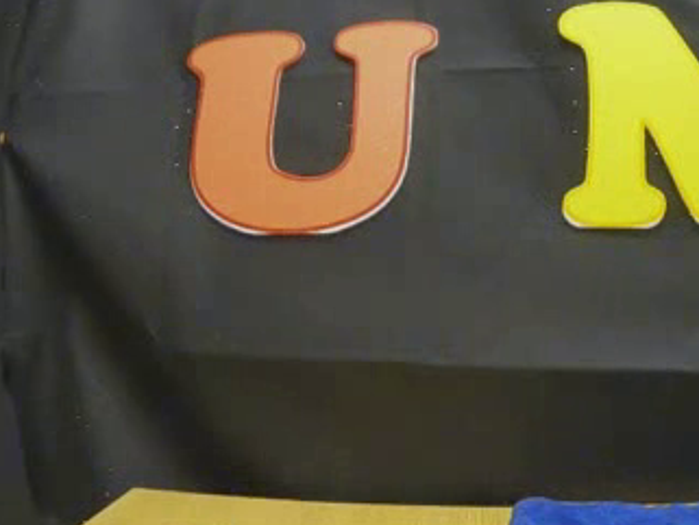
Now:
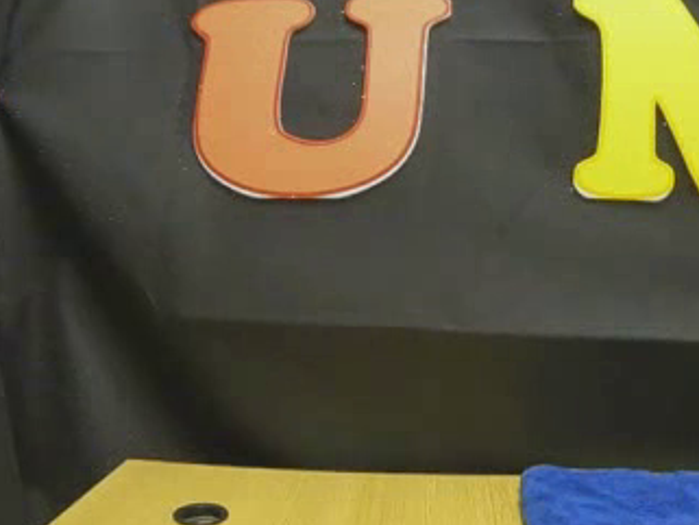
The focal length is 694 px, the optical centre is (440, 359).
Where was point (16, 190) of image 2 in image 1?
[26, 228]
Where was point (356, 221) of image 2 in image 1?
[348, 255]
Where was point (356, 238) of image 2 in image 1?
[349, 273]
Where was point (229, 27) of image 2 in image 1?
[223, 64]
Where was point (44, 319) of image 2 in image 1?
[56, 352]
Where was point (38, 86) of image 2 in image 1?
[43, 126]
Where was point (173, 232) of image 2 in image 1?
[173, 268]
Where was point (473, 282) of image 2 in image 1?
[464, 314]
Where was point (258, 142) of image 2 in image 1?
[252, 179]
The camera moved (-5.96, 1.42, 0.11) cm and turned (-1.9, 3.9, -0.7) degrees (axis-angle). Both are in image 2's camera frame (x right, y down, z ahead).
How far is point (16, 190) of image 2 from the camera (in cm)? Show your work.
Same point in image 1: (26, 228)
Lens distortion: too large to triangulate
Depth: about 74.2 cm
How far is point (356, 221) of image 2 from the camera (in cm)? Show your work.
Same point in image 1: (348, 255)
Lens distortion: too large to triangulate
Depth: about 73.9 cm
